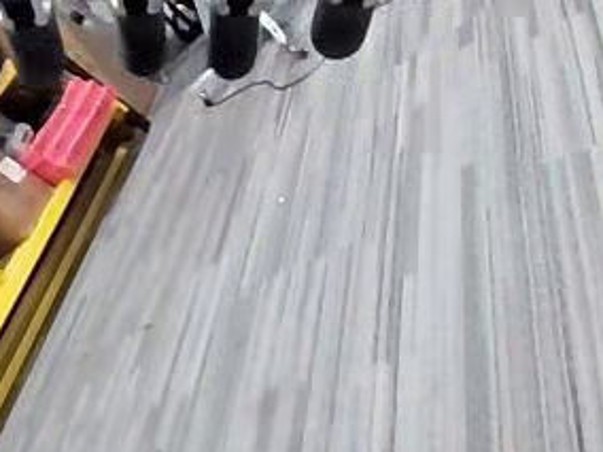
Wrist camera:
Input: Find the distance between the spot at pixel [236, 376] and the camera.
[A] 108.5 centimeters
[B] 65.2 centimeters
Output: A
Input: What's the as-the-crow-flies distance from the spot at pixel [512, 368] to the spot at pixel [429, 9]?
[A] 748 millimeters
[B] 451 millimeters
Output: A
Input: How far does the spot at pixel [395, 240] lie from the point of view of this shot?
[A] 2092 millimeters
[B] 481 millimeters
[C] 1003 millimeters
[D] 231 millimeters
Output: C
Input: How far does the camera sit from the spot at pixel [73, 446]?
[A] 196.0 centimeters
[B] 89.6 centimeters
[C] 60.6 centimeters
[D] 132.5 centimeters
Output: D
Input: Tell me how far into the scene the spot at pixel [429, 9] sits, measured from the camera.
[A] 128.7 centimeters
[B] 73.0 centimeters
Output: A
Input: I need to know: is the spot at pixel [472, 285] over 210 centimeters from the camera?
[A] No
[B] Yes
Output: A
